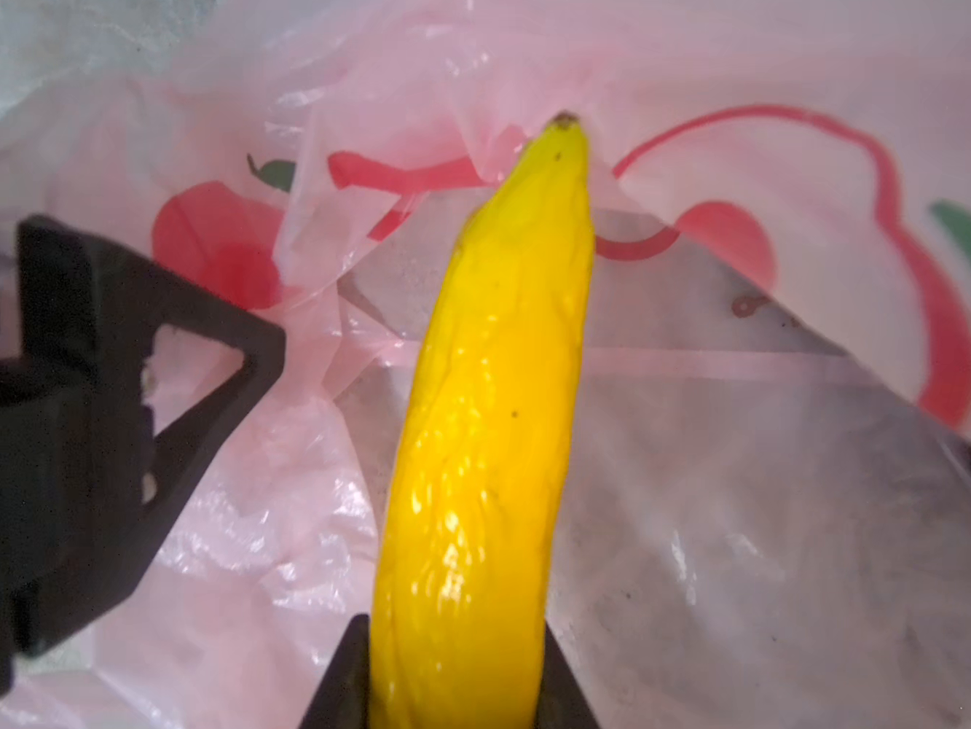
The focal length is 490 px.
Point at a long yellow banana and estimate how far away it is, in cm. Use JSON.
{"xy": [487, 429], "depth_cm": 7.0}
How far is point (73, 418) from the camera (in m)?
0.080
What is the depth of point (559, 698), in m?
0.068
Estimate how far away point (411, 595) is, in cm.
6.9
